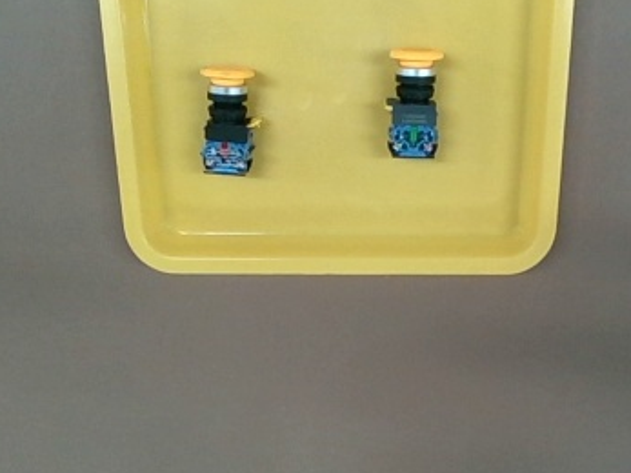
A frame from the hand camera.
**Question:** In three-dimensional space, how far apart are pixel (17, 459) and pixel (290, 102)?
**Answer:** ~41 centimetres

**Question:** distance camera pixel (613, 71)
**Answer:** ~51 centimetres

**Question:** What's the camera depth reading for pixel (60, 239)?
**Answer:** ~60 centimetres

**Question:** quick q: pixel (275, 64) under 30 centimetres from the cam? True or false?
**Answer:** false

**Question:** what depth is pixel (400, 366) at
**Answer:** ~60 centimetres

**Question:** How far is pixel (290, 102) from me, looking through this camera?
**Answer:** ~55 centimetres

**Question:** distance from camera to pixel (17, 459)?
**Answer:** ~66 centimetres

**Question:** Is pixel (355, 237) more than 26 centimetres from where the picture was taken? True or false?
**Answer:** true

